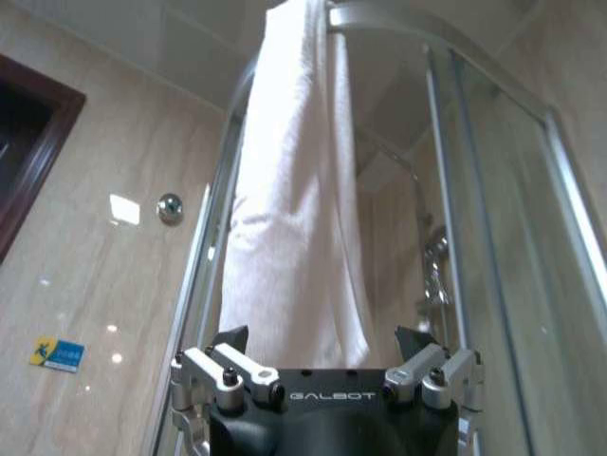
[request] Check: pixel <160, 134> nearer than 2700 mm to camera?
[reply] yes
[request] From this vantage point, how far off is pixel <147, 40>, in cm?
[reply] 143
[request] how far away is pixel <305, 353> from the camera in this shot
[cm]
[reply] 35
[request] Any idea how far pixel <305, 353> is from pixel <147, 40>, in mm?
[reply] 1525
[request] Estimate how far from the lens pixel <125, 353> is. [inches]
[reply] 45
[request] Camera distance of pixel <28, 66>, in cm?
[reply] 133
